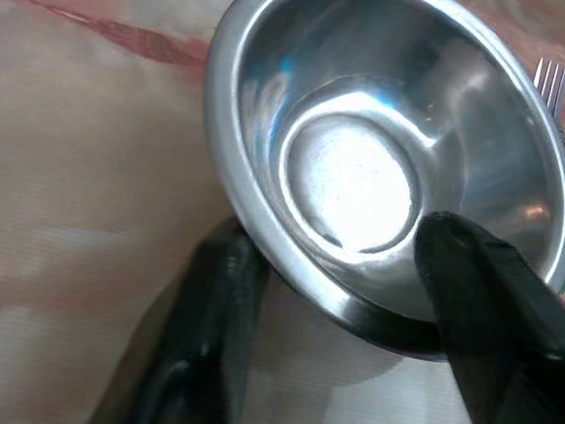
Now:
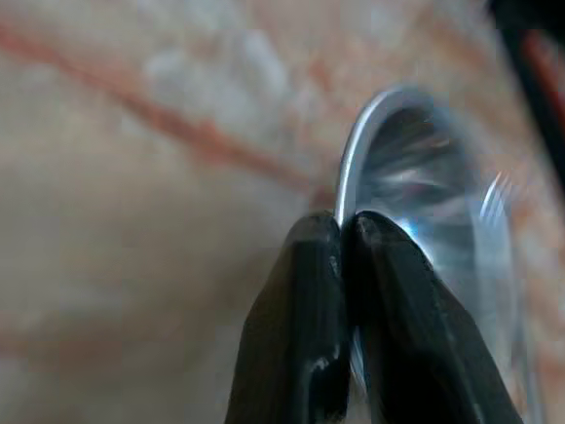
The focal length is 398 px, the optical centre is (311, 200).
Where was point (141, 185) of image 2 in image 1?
[131, 114]
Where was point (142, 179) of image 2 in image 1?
[131, 107]
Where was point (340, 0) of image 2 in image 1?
out of view
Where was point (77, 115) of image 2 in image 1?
[47, 50]
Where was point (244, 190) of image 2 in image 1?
hidden
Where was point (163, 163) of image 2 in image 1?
[151, 87]
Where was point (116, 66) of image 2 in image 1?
out of view
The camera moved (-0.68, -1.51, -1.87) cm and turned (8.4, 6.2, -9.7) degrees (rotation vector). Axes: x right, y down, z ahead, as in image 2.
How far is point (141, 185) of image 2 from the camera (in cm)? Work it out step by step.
Same point in image 1: (131, 114)
Lens distortion: small
Without the rotation = (131, 114) rotated by (-8.4, -6.2, 9.7) degrees = (95, 137)
Parallax in y = 137 - 185 = -48 px
Pixels from centre = 137 - 200 = -63 px
Depth = (focal length * move down - pixels from centre * move ahead) / parallax = (398 * (-1.51) - (-63) * (-1.87)) / (-48) = (-600.98 - 117.81) / (-48) = -718.79 / (-48) = 15.0 cm
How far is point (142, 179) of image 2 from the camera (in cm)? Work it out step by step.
Same point in image 1: (131, 107)
Lens distortion: small
Without the rotation = (131, 107) rotated by (-8.4, -6.2, 9.7) degrees = (97, 130)
Parallax in y = 130 - 179 = -49 px
Pixels from centre = 130 - 200 = -70 px
Depth = (focal length * move down - pixels from centre * move ahead) / parallax = (398 * (-1.51) - (-70) * (-1.87)) / (-49) = (-600.98 - 130.9) / (-49) = -731.88 / (-49) = 14.9 cm
